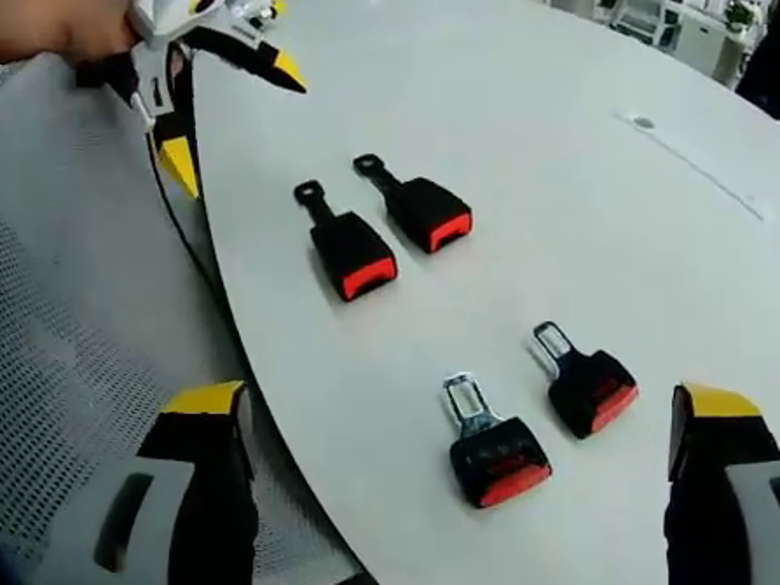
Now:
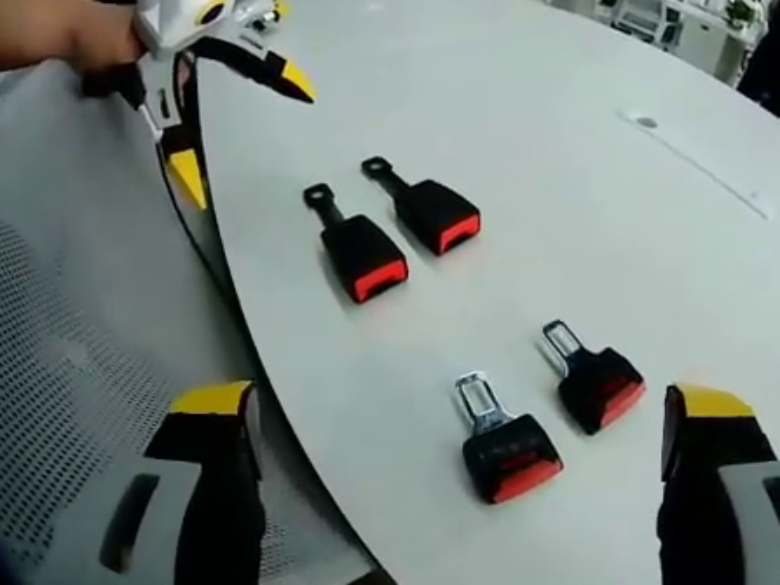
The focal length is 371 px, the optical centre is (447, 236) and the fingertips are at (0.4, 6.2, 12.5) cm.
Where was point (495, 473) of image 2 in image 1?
[482, 477]
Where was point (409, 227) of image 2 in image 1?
[399, 225]
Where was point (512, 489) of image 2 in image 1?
[499, 494]
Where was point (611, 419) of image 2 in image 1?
[602, 424]
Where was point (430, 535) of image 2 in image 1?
[416, 540]
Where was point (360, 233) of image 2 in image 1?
[350, 230]
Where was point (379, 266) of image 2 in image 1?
[368, 263]
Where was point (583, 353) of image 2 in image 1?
[575, 355]
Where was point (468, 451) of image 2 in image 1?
[455, 454]
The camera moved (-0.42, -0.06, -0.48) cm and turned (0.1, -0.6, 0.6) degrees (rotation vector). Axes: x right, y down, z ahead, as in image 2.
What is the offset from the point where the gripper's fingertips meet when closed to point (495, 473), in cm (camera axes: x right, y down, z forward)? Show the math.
Same point in image 1: (482, 477)
Lens distortion: too large to triangulate
Depth by eye ~ 18.2 cm
Right of the camera ~ 2.8 cm
Down from the camera ~ 13.8 cm
From the fingertips = (right, down, depth) - fingertips = (2.8, 13.8, 18.2) - (0.4, 6.2, 12.5) = (2.4, 7.6, 5.7) cm
Between the fingers? no
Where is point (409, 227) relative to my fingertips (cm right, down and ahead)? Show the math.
Same point in image 1: (399, 225)
Lens distortion: small
Without the rotation = (399, 225) rotated by (-0.1, 0.6, -0.6) degrees = (403, 226)
Parallax in x = 403 - 409 = -6 px, too small to triangulate
Depth by eye ~ 33.7 cm
Right of the camera = (x - centre x) * depth / focal length = (409 - 447) * 33.7 / 371 = -3.5 cm
Down from the camera = (y - centre y) * depth / focal length = (227 - 236) * 33.7 / 371 = -0.8 cm
From the fingertips = (right, down, depth) - fingertips = (-3.5, -0.8, 33.7) - (0.4, 6.2, 12.5) = (-3.9, -7.0, 21.2) cm
Between the fingers? no
